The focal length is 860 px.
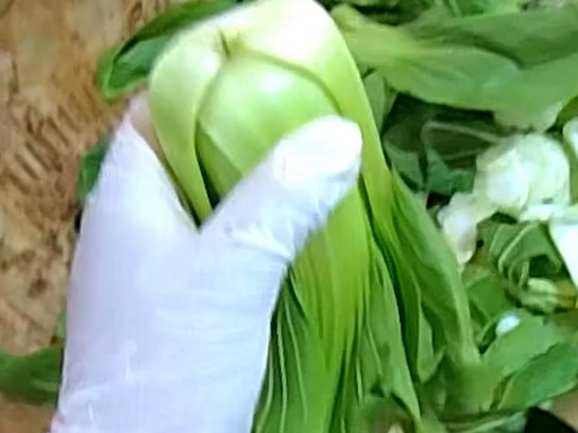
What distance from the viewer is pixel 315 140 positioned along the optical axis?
226 mm

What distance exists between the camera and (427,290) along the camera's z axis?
274 millimetres

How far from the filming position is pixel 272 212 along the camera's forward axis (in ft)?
0.715

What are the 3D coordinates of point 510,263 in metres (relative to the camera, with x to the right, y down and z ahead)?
(0.133, 0.028, 0.502)

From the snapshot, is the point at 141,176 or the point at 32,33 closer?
the point at 141,176

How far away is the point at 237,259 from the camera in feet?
0.716

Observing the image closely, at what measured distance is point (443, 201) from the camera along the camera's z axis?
0.564 metres

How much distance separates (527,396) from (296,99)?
314mm

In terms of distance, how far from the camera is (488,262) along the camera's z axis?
1.691 feet

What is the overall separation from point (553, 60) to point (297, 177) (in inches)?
12.87

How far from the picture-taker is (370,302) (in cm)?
25.1

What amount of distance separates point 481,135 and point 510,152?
0.070 feet

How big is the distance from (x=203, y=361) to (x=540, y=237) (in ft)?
1.078

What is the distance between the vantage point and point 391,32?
552 mm

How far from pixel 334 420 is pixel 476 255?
29.3cm

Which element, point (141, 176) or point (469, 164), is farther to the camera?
point (469, 164)

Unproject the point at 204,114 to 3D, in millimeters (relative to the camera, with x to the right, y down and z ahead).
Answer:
(-22, -27, 235)

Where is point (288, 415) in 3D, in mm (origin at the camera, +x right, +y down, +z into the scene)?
(0, 57, 245)

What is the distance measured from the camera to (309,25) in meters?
0.242
